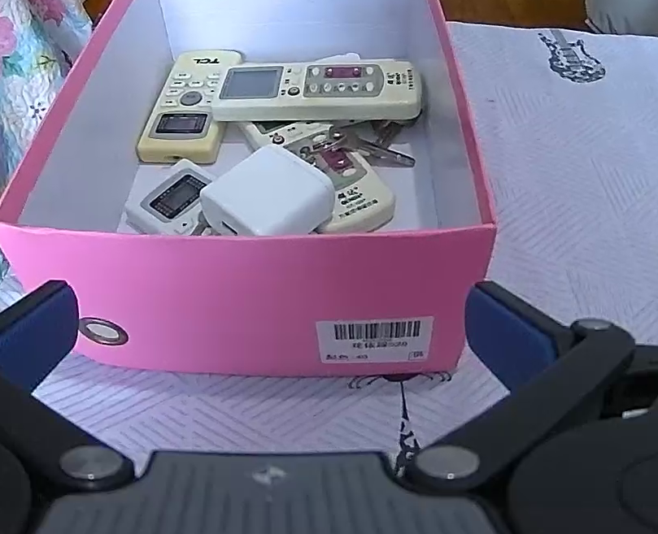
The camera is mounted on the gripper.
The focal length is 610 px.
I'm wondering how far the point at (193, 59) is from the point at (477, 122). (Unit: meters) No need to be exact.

0.23 m

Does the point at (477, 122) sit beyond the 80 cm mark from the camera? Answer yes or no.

no

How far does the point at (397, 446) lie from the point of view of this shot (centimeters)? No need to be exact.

28 cm

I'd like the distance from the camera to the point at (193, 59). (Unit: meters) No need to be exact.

0.46 m

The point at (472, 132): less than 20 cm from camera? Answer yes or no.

no

